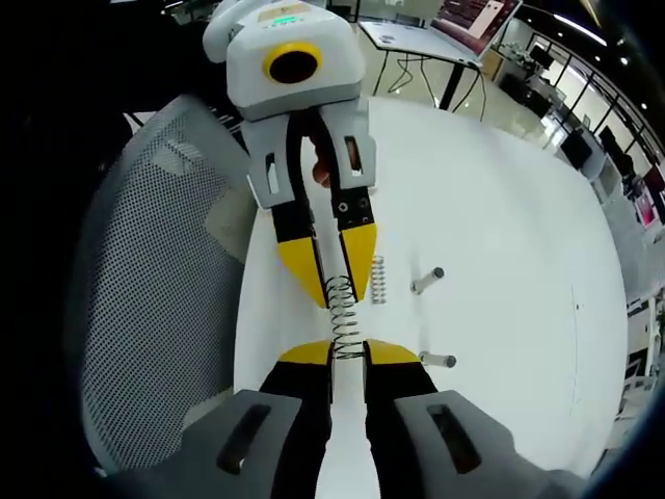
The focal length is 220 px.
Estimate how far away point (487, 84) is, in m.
2.689
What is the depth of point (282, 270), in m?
0.241
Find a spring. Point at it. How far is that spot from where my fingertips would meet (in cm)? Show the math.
Where the fingertips would meet: at (347, 346), depth ~ 12.5 cm
Spring: at (377, 278), depth ~ 24.1 cm
Ahead = object depth - fingertip depth = 24.1 - 12.5 = 11.6 cm
Right of the fingertips ~ 3.7 cm
Down from the fingertips ~ -2.6 cm
Total distance = sqrt(ahead**2 + right**2 + down**2) = sqrt(11.6**2 + 3.7**2 + (-2.6)**2) = 12.5 cm
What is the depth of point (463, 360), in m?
0.204
